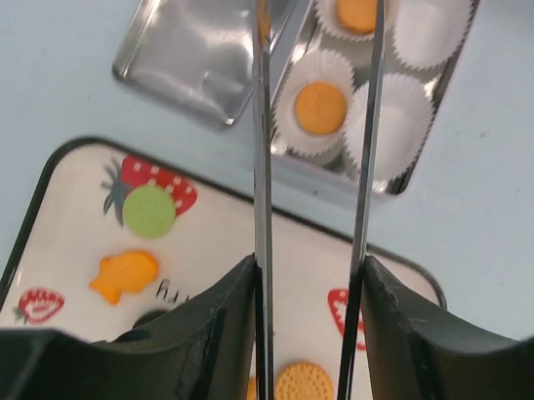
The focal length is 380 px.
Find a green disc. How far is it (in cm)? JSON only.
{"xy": [148, 211], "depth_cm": 31.8}
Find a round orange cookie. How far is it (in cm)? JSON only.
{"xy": [305, 389], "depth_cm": 30.6}
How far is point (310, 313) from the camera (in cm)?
31.6
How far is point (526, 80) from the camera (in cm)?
31.0
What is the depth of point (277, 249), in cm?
31.8
